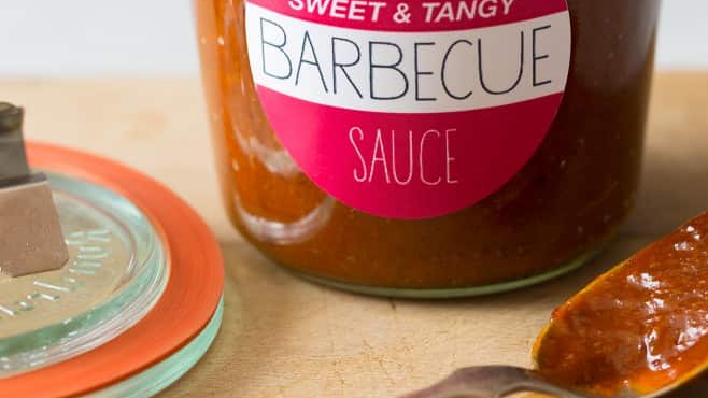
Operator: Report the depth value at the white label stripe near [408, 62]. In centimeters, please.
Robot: About 37.7 cm
